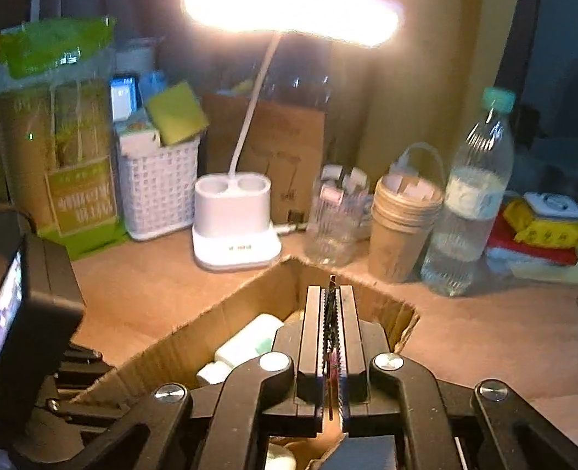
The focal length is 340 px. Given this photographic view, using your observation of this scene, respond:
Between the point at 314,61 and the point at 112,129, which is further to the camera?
the point at 314,61

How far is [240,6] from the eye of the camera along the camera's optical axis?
18.0cm

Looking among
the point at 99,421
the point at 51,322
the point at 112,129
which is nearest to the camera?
the point at 51,322

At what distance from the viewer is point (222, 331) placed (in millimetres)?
256

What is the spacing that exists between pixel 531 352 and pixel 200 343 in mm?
329

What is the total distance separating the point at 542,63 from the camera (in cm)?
41.0

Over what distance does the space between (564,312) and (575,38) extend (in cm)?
48.4

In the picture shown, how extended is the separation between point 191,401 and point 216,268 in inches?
11.94

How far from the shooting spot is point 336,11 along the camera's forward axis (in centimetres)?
19.2

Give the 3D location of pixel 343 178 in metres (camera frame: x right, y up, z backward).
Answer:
(0.063, 0.064, -0.381)

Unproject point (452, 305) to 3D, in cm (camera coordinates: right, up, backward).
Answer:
(18.3, -8.4, -34.9)

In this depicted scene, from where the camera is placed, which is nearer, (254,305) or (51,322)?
(51,322)

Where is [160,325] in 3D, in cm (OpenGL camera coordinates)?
(-12.5, -8.8, -30.2)

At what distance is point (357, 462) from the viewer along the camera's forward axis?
0.206m

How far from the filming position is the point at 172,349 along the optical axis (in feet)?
0.719

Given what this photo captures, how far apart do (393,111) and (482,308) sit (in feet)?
0.965

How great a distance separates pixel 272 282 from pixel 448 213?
0.623ft

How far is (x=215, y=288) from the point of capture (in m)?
0.353

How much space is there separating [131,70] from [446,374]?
59.9cm

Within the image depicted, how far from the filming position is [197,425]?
0.070 meters

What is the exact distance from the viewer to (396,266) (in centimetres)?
36.1

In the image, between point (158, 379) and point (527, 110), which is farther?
point (527, 110)

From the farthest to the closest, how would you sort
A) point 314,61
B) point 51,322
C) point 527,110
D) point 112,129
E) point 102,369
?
point 527,110
point 314,61
point 112,129
point 102,369
point 51,322
